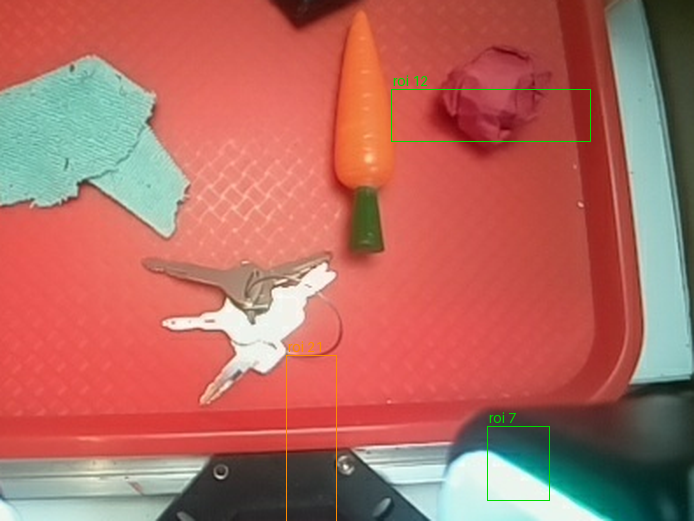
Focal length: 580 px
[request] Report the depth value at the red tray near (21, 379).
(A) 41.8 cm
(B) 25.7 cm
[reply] B
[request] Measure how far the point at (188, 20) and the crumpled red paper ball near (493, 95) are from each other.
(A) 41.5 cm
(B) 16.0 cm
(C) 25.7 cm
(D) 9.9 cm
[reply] B
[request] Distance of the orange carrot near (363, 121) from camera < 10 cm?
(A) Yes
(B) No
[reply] B
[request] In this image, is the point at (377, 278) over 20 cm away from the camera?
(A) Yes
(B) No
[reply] A
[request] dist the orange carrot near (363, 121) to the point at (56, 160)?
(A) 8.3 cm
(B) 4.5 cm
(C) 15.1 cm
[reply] C
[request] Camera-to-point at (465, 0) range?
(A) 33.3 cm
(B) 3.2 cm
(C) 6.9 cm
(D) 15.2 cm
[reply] A
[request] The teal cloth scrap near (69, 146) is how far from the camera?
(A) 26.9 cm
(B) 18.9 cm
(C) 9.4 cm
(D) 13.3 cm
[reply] A
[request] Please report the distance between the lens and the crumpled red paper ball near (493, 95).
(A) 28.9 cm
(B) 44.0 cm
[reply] A
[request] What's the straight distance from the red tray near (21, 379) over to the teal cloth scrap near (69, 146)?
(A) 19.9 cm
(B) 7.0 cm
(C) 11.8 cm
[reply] C
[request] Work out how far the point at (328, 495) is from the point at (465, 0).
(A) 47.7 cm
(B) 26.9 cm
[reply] B
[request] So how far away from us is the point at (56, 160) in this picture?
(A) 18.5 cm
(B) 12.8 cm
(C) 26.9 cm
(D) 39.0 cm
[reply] C
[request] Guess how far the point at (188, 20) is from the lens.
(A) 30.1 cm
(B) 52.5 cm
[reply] A
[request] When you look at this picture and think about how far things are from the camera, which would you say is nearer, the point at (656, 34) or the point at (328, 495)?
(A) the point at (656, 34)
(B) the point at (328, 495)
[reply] B
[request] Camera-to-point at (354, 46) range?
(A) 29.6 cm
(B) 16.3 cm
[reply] A
